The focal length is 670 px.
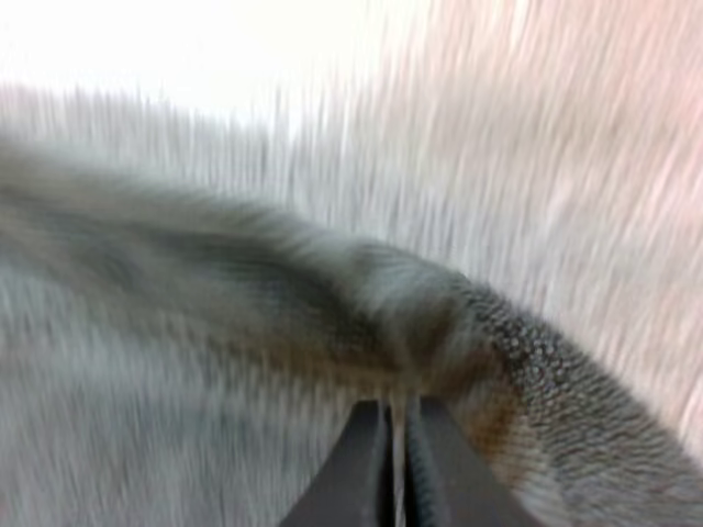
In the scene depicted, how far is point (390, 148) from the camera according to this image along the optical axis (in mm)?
168

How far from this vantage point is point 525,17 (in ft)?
0.52

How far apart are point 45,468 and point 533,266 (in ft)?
0.42

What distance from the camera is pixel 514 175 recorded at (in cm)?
16.1

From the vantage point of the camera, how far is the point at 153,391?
6.41 inches

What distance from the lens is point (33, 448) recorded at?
0.17 m

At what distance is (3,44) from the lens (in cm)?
19.4

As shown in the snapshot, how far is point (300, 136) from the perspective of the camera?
0.17 meters

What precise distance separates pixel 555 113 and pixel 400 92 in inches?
1.48

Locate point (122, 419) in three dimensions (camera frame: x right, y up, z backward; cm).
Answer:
(-5.8, -3.6, -16.4)

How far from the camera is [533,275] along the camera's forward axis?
160mm

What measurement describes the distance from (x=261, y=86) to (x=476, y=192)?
0.06 m

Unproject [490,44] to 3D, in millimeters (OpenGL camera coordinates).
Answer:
(31, 55, -160)

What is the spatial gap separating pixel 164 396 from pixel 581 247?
106mm

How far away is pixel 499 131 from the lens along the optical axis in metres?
0.16

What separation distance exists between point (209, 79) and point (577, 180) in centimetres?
9.8

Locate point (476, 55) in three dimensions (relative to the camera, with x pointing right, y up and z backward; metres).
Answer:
(0.028, 0.052, -0.161)

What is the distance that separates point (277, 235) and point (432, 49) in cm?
6.0
